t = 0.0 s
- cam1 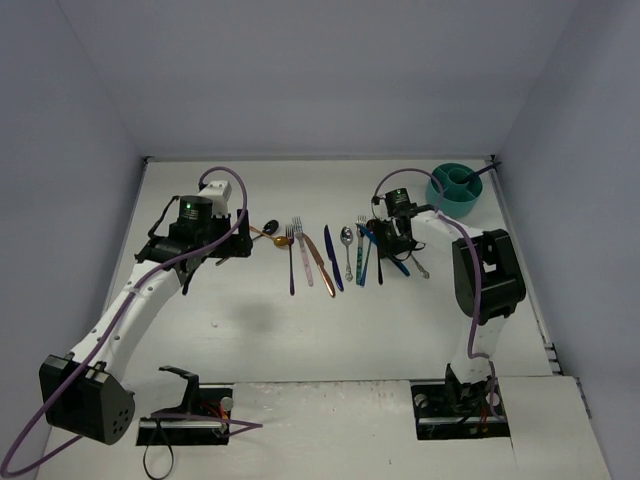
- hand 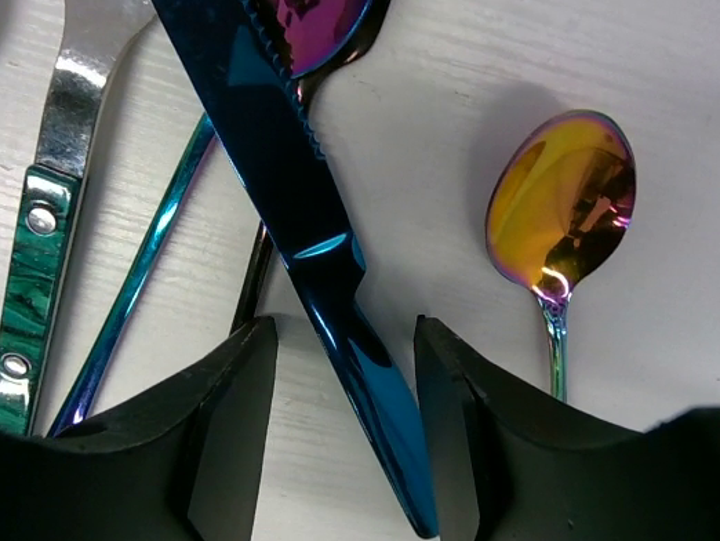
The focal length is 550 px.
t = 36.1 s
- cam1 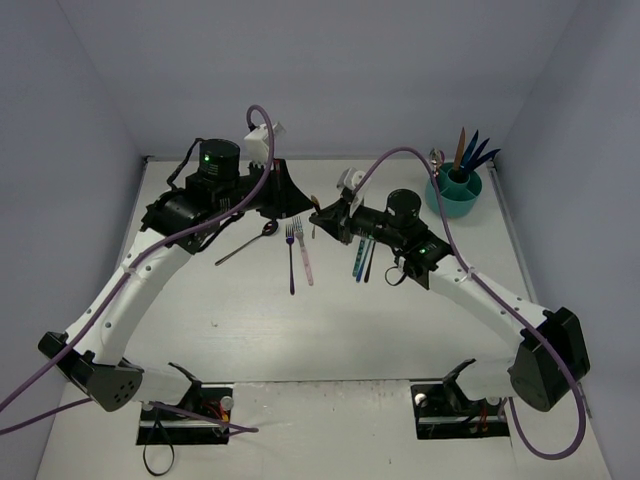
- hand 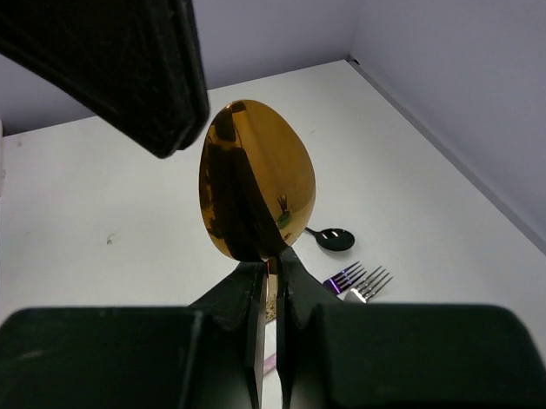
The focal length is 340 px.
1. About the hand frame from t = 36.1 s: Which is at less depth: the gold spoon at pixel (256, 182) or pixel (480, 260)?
The gold spoon at pixel (256, 182).
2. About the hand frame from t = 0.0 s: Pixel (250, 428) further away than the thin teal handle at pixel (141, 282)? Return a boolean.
False
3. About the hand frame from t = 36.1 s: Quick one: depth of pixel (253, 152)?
8.7 cm.
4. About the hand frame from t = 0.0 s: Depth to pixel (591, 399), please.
16.4 cm.
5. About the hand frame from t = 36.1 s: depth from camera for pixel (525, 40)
46.6 cm.
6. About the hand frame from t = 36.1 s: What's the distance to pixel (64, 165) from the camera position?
54.6 cm.
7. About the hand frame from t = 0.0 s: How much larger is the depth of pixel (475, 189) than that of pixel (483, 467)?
5.7 cm.
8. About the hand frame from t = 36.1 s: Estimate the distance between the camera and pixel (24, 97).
59.3 cm.
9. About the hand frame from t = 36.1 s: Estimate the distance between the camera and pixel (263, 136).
8.9 cm.
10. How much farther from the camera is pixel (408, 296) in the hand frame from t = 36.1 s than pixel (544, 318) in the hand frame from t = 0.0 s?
28.9 cm.
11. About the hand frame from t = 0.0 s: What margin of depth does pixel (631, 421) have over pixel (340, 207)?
4.0 cm.
